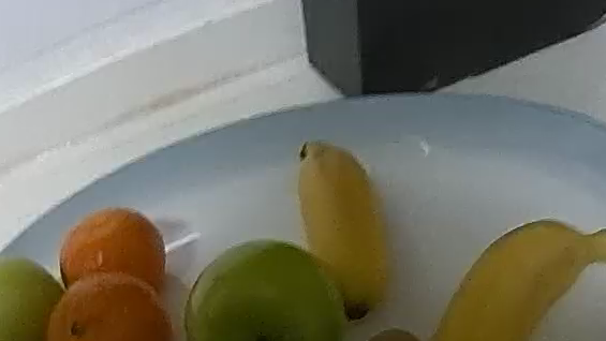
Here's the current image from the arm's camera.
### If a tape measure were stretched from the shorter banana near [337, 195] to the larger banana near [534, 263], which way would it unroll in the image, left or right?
Right

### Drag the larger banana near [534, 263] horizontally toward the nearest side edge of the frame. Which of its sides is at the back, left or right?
Left

